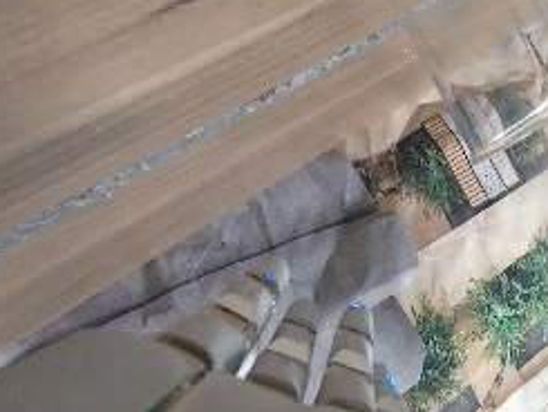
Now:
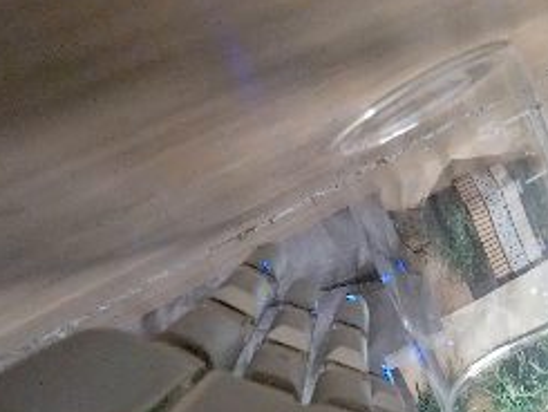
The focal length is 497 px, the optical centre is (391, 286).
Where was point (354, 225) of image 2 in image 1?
[337, 166]
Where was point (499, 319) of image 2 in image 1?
[479, 244]
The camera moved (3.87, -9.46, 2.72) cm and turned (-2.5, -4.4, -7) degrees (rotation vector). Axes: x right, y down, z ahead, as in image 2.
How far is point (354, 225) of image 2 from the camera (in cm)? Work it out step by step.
Same point in image 1: (337, 166)
Lens distortion: small, but non-square pixels can throw off triangulation
Estimated depth ~ 54.6 cm
